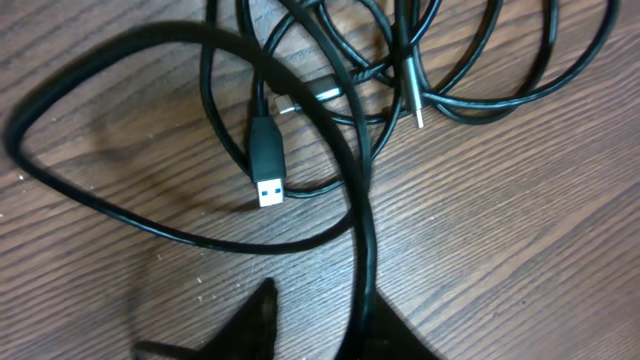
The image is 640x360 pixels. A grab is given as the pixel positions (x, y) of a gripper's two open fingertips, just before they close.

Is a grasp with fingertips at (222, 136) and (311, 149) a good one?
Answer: Yes

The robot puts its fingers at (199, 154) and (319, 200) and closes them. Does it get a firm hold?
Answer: Yes

